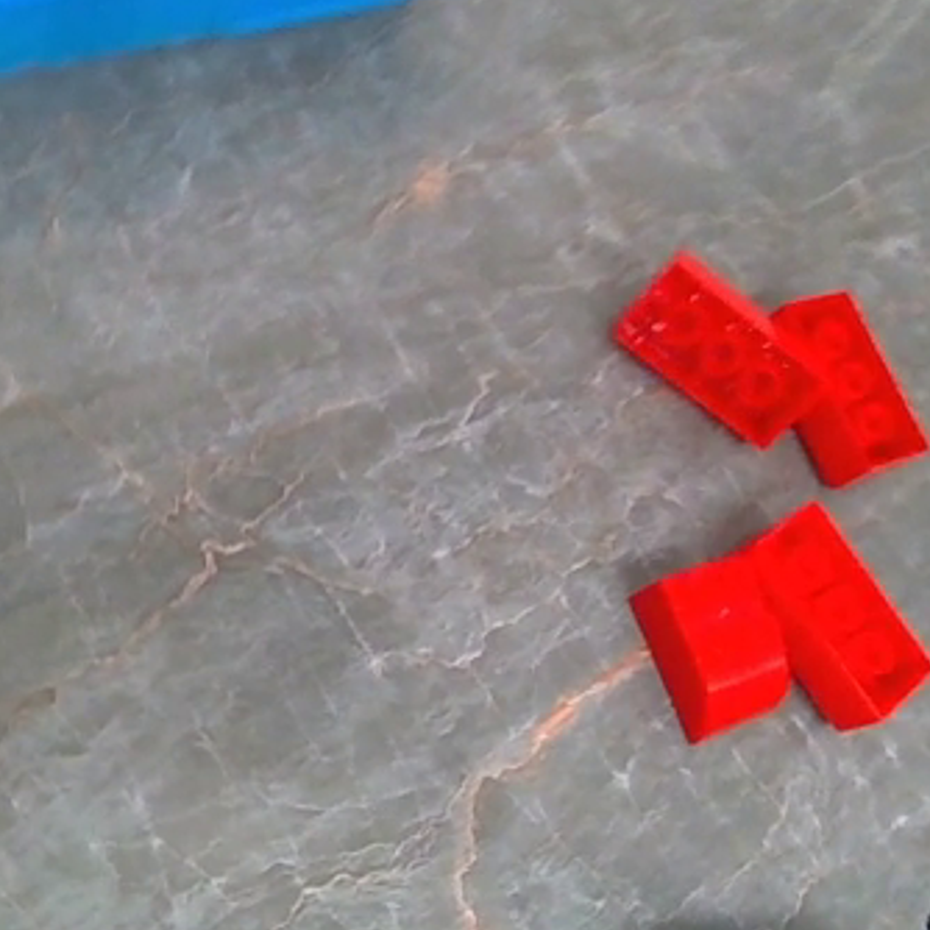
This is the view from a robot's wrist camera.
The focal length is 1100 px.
Prompt: Hey, how wide's the red lego at (694, 329) in centimeters?
Response: 3.4 centimetres

Prompt: How long is the red lego at (694, 329) please in centimeters?
Response: 6.4 centimetres

